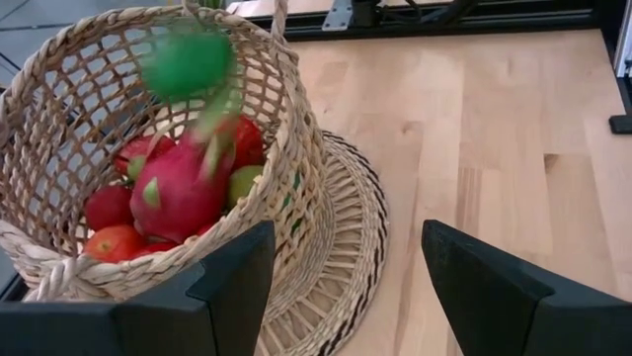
* **required lateral move for the pink dragon fruit at pixel x=178, y=193:** left
* **estimated depth of the pink dragon fruit at pixel x=178, y=193:** 11 inches
